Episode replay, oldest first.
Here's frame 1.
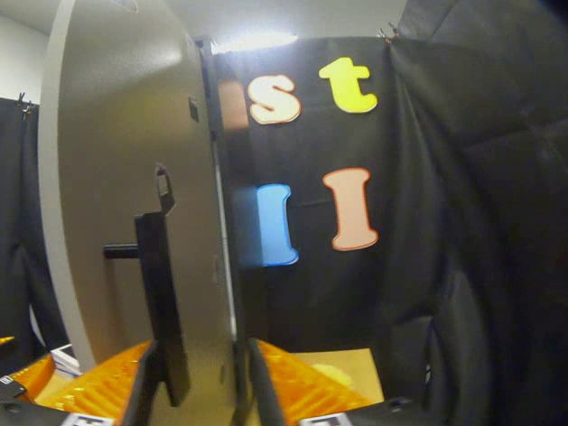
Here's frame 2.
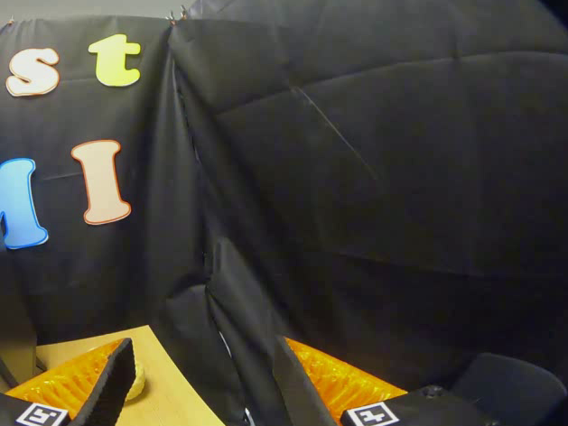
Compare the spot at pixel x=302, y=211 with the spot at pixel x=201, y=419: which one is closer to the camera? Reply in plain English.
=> It's the spot at pixel x=201, y=419.
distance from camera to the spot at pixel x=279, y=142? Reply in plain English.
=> About 24.6 inches.
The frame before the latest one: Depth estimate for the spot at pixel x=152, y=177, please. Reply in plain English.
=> The depth is 8.7 inches.
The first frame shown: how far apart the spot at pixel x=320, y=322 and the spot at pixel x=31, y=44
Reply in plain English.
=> About 108.9 inches apart.
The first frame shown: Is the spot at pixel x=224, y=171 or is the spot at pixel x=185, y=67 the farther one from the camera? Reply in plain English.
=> The spot at pixel x=224, y=171 is more distant.
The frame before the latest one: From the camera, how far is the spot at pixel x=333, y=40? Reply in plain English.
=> Estimated at 41.5 inches.
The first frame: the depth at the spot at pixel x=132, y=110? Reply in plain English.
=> The depth is 7.6 inches.
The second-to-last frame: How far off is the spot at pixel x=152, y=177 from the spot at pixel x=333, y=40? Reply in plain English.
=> About 48.0 inches.
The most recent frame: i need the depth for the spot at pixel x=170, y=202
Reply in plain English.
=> It's roughly 35.9 inches from the lens.
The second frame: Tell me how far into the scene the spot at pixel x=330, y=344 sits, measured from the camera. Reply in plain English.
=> It's 25.7 inches away.
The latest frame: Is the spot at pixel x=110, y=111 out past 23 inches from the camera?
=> Yes
